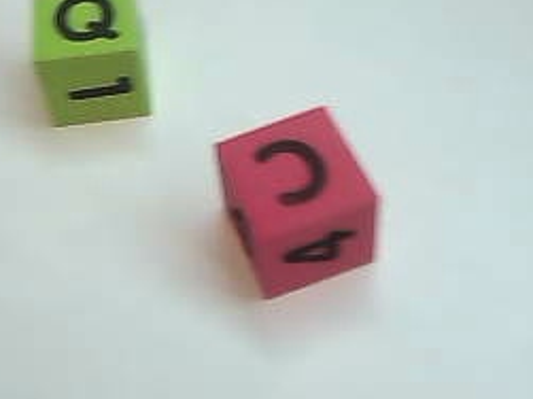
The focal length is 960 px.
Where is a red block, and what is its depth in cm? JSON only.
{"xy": [302, 200], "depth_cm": 37.6}
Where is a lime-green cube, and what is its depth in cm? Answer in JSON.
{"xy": [86, 20], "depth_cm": 45.2}
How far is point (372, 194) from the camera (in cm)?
37.3
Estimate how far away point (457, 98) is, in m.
0.457
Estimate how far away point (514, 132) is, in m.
0.441
